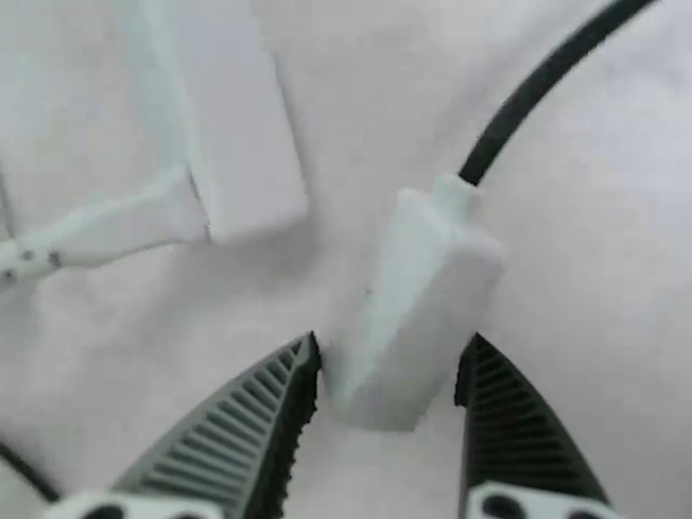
What's the depth to the spot at pixel (360, 422)? Answer in a sentence. -> From the viewpoint of this photo, the spot at pixel (360, 422) is 124 mm away.
Determine the distance from the spot at pixel (15, 98) to the spot at pixel (360, 422). Answer in a sentence. -> The segment joining the spot at pixel (15, 98) and the spot at pixel (360, 422) has a length of 119 mm.
How far is the spot at pixel (354, 27) from where the picture was taken? Answer in a sentence. -> Measured from the camera, the spot at pixel (354, 27) is 115 mm away.
What's the camera depth reading for the spot at pixel (621, 350)? Answer in a sentence. -> The estimated depth of the spot at pixel (621, 350) from the camera is 139 mm.
